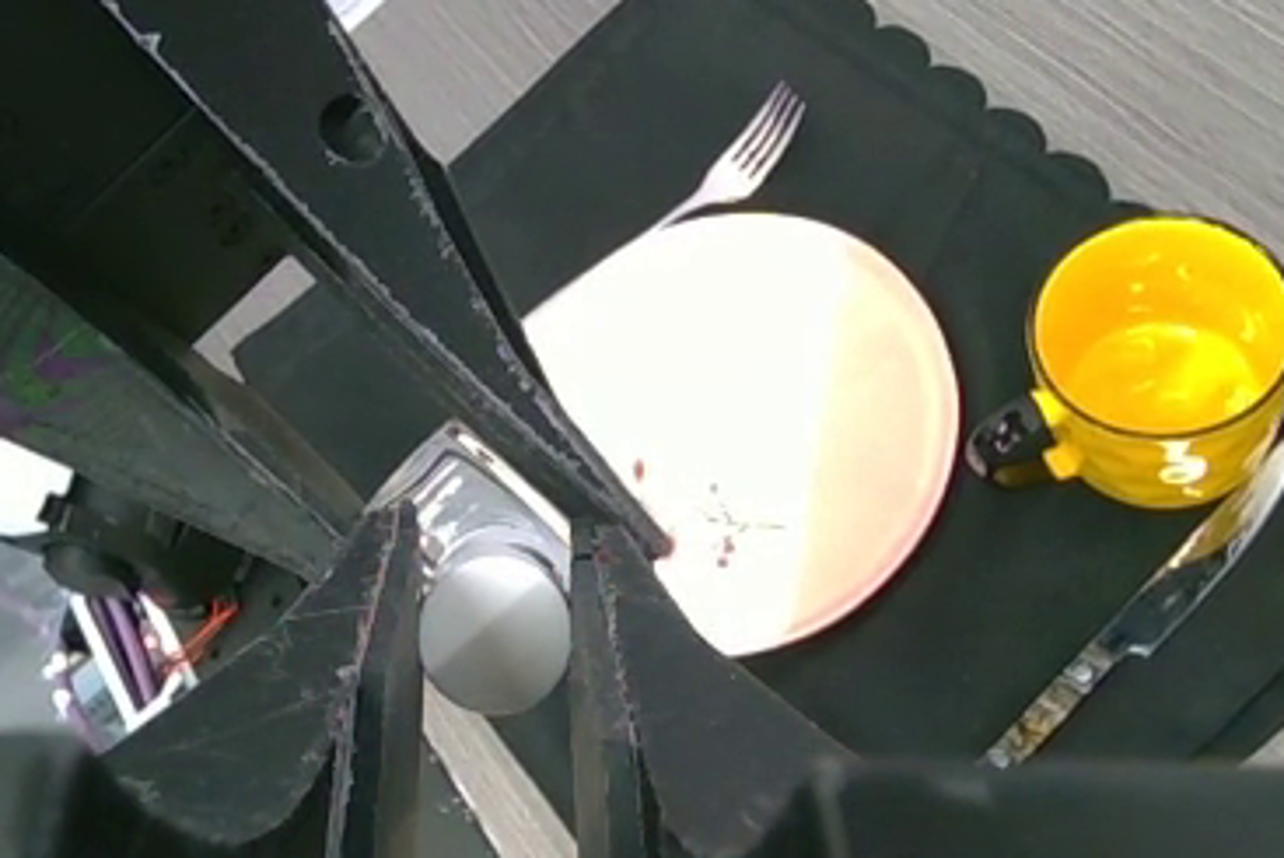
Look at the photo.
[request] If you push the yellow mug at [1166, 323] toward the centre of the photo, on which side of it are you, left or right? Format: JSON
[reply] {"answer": "right"}
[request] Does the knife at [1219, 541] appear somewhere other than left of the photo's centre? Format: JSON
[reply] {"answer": "yes"}
